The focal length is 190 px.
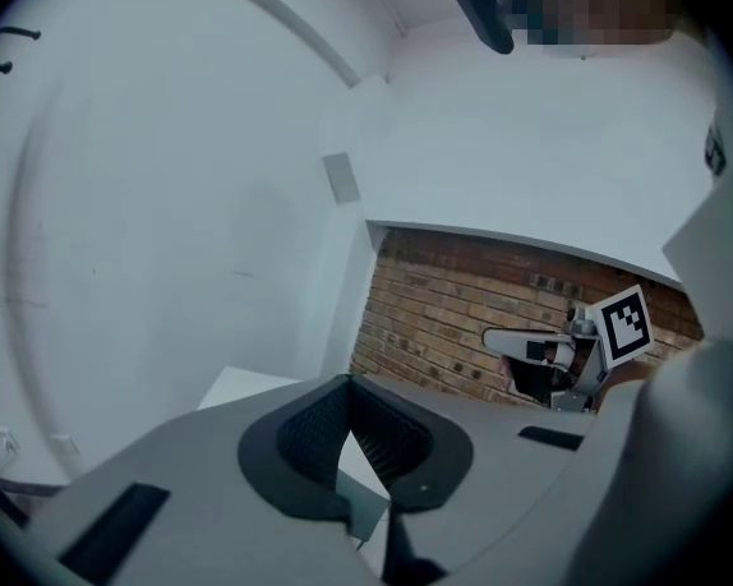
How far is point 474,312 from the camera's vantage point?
733mm

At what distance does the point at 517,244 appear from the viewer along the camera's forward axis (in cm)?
64.7

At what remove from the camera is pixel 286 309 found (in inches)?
31.98

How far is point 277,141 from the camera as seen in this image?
1.846ft

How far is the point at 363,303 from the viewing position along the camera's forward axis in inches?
39.82

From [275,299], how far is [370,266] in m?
0.495

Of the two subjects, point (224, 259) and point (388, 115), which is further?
point (388, 115)

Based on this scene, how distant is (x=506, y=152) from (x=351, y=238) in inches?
28.40

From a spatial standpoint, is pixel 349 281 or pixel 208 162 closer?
pixel 208 162

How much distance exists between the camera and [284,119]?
54.5 cm

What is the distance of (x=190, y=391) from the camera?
523mm

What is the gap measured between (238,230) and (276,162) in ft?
0.990

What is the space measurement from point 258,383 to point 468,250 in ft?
3.042

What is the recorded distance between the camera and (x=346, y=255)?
84.4 cm

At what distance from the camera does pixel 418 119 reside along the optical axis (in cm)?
71.9

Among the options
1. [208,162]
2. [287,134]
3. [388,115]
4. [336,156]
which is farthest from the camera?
[388,115]

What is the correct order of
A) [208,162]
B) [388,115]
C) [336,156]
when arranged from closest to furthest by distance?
[208,162] → [336,156] → [388,115]

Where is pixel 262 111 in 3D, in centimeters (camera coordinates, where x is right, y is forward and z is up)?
(-37.2, 47.0, 66.0)

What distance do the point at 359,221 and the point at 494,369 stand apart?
0.845 meters

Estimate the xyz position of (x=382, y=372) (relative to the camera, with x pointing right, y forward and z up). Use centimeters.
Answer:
(8.1, 93.0, -39.3)

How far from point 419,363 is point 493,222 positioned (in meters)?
0.640

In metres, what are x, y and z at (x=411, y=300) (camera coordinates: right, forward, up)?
(0.209, 0.882, -0.036)

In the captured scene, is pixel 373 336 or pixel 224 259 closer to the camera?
pixel 224 259
